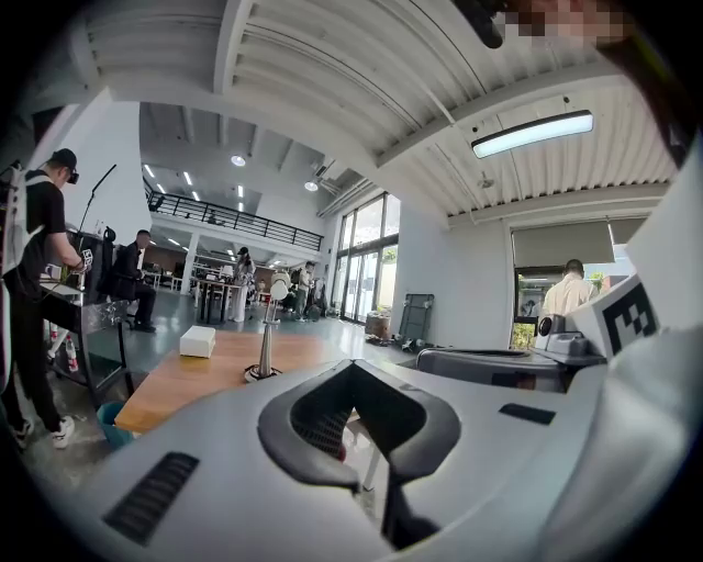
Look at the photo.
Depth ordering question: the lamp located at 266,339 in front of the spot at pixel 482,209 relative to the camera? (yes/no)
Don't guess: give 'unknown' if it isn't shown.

yes

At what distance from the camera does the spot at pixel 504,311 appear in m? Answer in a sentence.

Along the camera's viewing axis, the spot at pixel 504,311 is 2.03 metres out.

